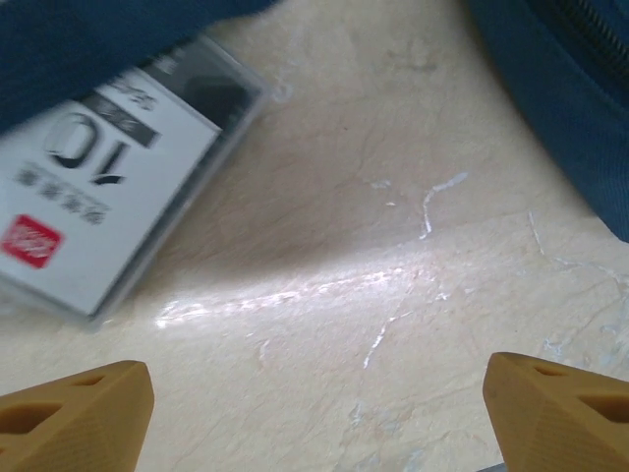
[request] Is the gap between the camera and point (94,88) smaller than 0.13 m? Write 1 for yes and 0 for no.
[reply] 1
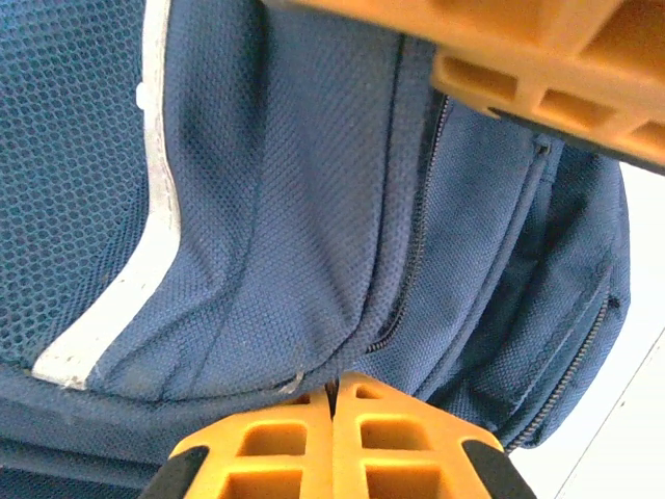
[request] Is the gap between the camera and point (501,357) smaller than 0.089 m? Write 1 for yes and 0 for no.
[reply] 0
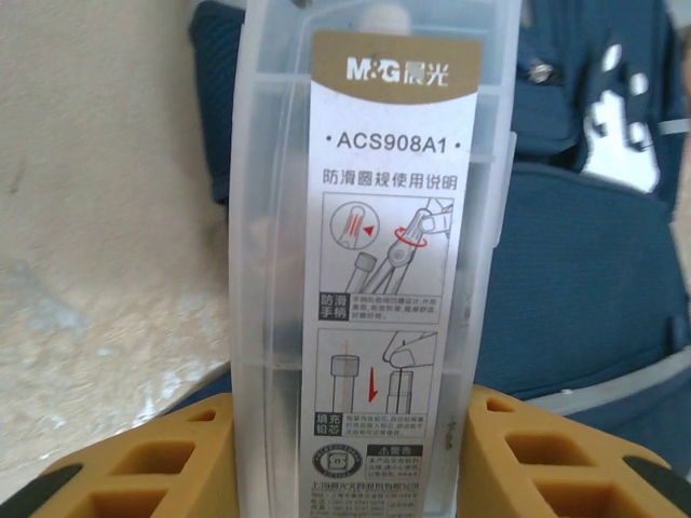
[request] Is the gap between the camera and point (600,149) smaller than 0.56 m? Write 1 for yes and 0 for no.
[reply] 1
